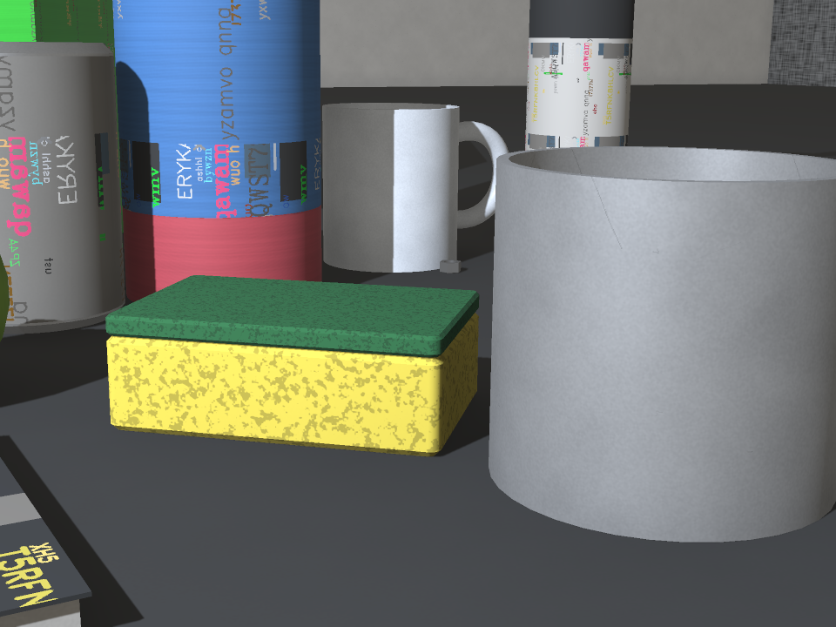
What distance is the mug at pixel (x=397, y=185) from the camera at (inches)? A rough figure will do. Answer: 23 in.
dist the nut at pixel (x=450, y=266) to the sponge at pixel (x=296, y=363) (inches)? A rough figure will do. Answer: About 10 in.
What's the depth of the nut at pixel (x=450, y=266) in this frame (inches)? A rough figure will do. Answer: It's 23 in away.
